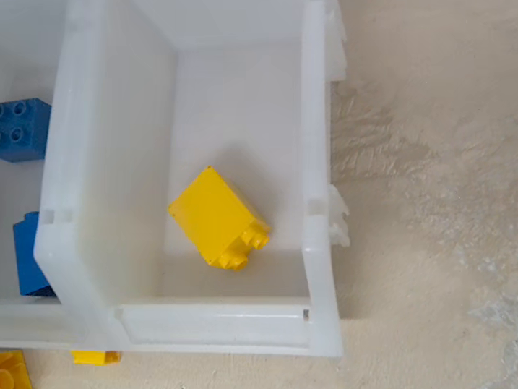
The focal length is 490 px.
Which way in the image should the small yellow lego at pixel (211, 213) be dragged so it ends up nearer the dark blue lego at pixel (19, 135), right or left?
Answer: Left
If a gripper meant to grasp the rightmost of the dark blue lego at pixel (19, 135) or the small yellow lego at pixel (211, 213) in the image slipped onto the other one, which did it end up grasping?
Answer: The dark blue lego
